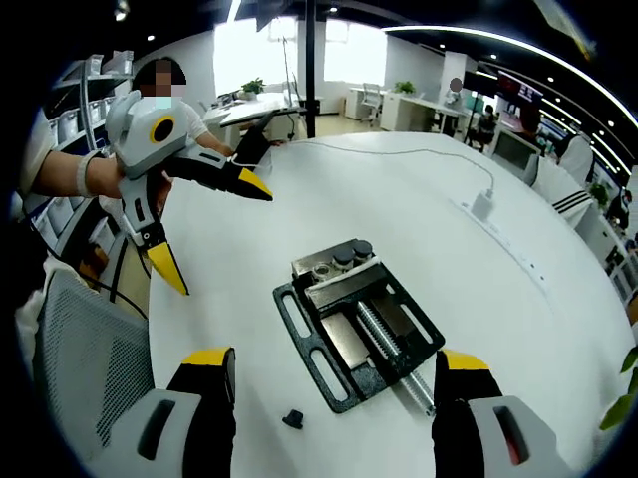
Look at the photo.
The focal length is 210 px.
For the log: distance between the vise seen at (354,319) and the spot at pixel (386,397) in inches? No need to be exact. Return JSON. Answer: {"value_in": 3}
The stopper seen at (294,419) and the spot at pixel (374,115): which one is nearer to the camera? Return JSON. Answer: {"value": "stopper seen at (294,419)"}
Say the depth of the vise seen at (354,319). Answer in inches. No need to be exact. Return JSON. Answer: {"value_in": 8}
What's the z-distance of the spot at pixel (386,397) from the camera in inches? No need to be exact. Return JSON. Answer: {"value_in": 6}
